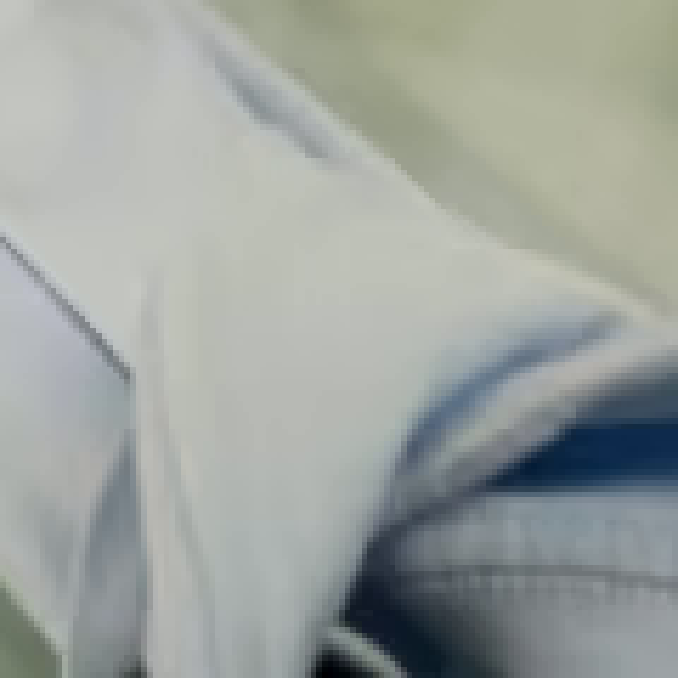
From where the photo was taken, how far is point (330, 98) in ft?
0.930

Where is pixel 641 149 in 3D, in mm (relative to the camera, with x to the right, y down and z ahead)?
(58, -37, 262)

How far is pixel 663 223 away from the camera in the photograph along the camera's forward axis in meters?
0.260

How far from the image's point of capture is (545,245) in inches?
10.54

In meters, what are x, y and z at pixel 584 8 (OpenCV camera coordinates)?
(0.048, -0.065, 0.266)

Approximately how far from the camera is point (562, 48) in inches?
10.51

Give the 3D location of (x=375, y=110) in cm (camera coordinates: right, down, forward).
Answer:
(0.8, -4.9, 28.0)

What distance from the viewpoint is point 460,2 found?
0.274 metres

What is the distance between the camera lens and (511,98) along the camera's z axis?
270 mm

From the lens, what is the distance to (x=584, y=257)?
264 mm

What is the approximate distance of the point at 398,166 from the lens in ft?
0.912

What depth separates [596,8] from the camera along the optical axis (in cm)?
26.5
